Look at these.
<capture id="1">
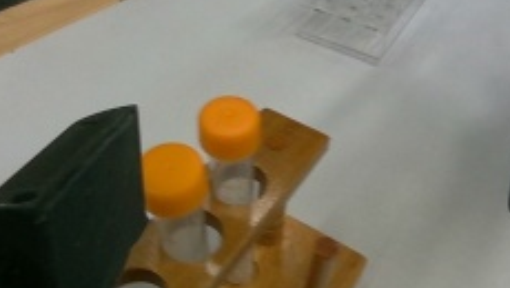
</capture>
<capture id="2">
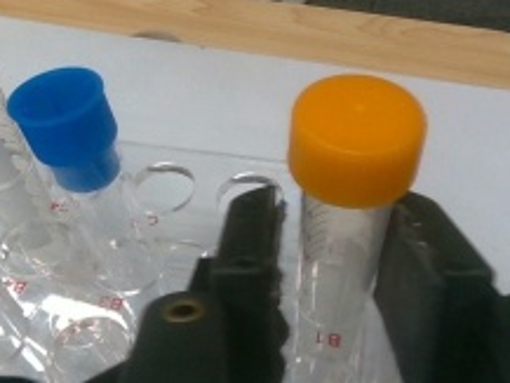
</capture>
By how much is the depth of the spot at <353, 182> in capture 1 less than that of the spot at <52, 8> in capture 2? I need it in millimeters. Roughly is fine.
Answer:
81
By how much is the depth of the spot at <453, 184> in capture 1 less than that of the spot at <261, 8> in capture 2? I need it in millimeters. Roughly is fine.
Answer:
67
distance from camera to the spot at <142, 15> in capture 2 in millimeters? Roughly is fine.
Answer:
377
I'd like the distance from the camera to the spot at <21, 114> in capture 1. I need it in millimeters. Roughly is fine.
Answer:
342
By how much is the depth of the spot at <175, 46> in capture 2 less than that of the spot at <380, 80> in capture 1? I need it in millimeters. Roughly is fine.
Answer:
74
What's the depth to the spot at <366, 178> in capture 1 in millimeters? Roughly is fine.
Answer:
311
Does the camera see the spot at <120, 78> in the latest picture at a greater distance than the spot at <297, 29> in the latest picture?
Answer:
no
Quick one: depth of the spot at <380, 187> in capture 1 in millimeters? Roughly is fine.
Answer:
306
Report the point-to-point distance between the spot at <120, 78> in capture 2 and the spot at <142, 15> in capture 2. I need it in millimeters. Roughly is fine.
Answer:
108
